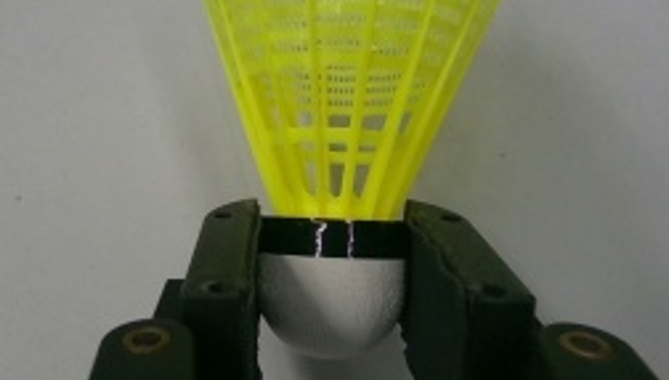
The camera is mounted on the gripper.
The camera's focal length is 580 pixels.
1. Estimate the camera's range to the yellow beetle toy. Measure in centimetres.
not in view
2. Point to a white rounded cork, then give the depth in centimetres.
(330, 312), 7.7 centimetres
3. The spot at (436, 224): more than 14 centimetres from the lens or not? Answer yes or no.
no
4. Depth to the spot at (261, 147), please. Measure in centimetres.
approximately 8.0 centimetres
